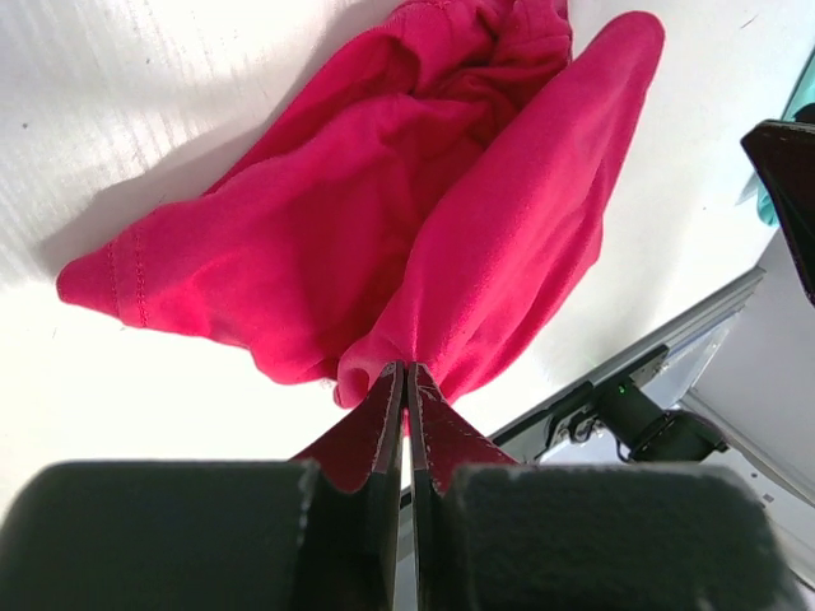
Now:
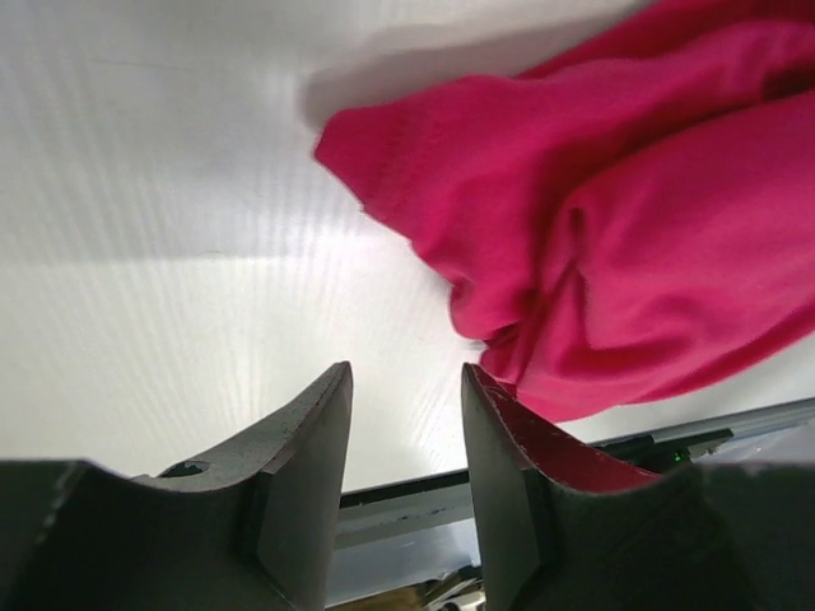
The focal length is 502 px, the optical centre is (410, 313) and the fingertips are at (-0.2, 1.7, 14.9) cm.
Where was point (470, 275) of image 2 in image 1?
[242, 342]
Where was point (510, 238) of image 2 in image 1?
[261, 305]
